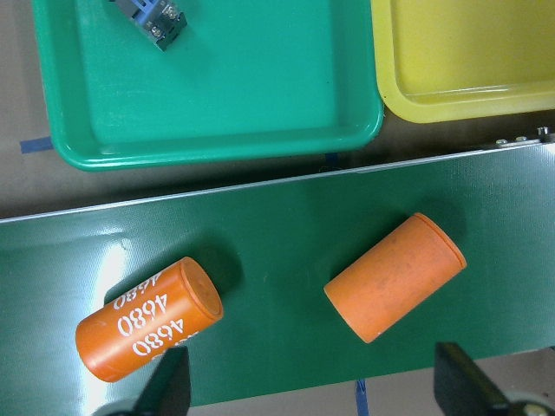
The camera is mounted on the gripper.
Which direction in the image, down or up, should the yellow tray at pixel (469, 58) be moved toward the orange cylinder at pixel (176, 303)?
[A] down
[B] up

A

Compared to the orange cylinder, is the yellow tray at pixel (469, 58) more to the left or to the right in this photo?
[A] left
[B] right

B

